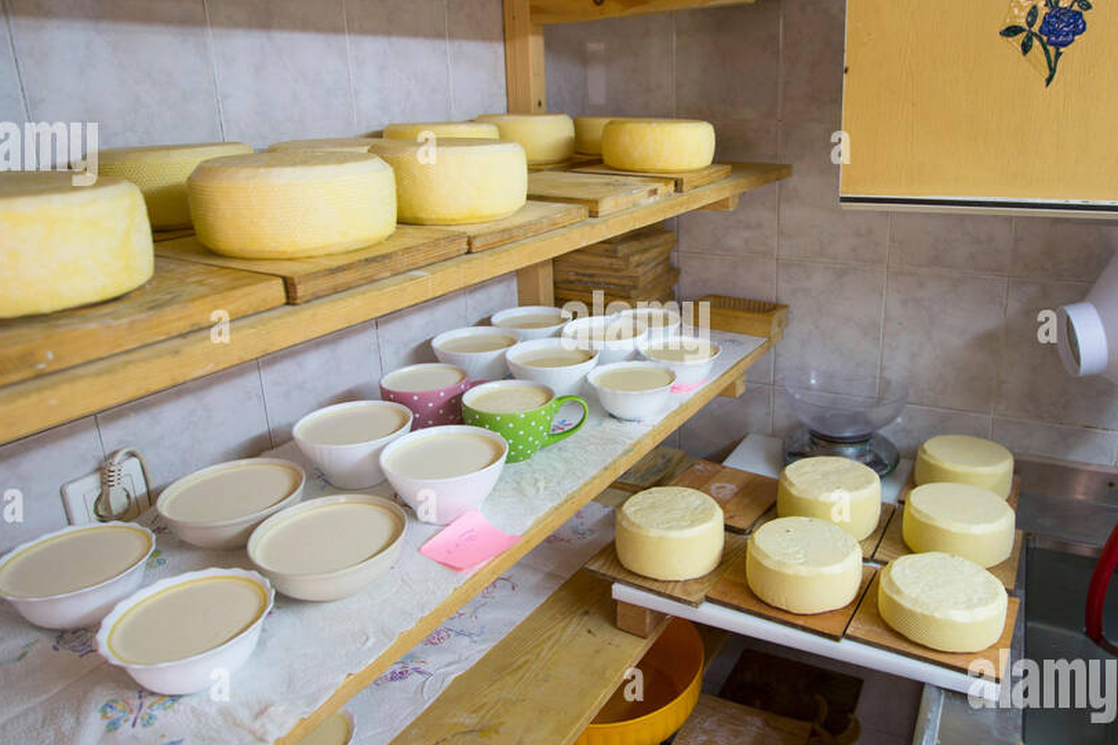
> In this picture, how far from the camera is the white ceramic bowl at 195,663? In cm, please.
72.2 cm
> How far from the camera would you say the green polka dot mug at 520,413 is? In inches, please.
41.0 in
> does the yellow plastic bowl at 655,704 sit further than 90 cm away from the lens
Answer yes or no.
yes
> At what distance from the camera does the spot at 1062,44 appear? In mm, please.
1004 mm
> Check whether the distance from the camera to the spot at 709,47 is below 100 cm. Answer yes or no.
no
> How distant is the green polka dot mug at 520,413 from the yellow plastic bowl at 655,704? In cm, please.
54.1 cm
